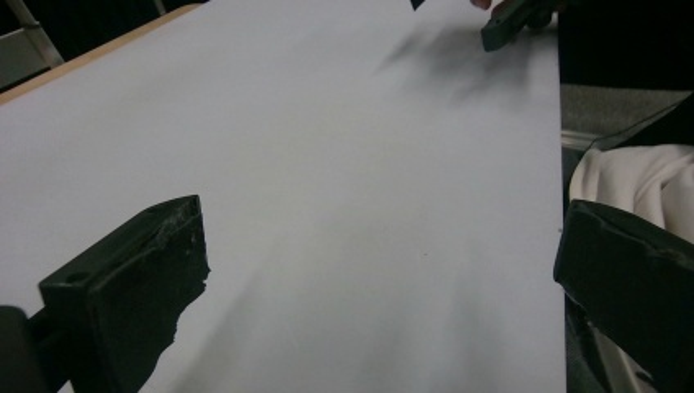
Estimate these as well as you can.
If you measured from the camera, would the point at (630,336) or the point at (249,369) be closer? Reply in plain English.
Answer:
Between the point at (249,369) and the point at (630,336), the nearer to the camera turns out to be the point at (630,336).
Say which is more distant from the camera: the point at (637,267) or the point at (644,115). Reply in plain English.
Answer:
Seen from the camera, of the point at (637,267) and the point at (644,115) the further one is the point at (644,115).
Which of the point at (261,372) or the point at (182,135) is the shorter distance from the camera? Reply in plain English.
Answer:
Depth-wise, of the point at (261,372) and the point at (182,135), the nearer is the point at (261,372).
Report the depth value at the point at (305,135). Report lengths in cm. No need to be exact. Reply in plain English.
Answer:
In this image, the depth of the point at (305,135) is roughly 26 cm.
